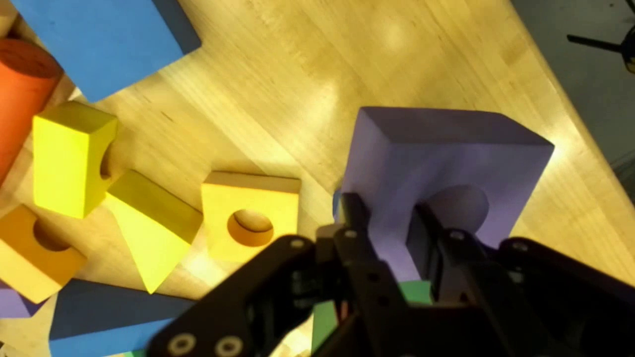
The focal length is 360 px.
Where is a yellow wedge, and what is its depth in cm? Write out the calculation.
Pixel: (153, 238)
Edges: (110, 212), (183, 257)
Size in the image = √((183 − 110)² + (257 − 212)²) = 86 px
True size ≈ 6.4 cm
Distance = focal length × true size ÷ size in the image = 360 × 6.4 ÷ 86 = 26.8 cm
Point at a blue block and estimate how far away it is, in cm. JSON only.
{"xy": [104, 45], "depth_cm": 21.8}
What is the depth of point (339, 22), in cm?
24.3
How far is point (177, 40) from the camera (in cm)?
22.0
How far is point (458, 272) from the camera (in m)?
0.104
